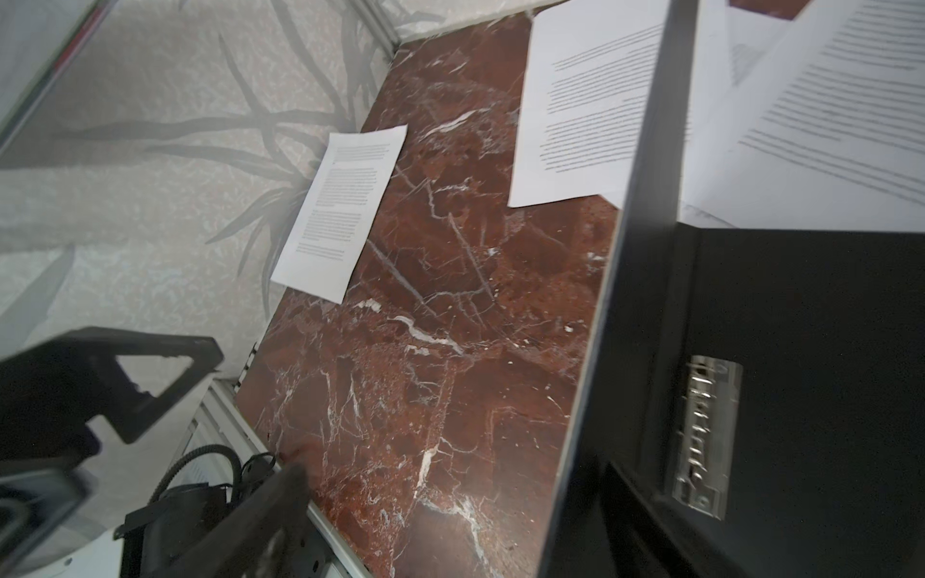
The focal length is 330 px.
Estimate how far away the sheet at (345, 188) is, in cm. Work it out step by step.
Real span ≈ 29.6 cm
Edge pixels: (305, 291), (367, 132)
Span in pixels = √((367 − 305)² + (291 − 132)²) = 171 px
Distance = focal length × real span / span in pixels = 330 × 29.6 / 171 = 57.1 cm
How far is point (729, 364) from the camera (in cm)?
24.2
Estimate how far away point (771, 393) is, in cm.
22.7
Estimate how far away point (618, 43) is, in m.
0.383
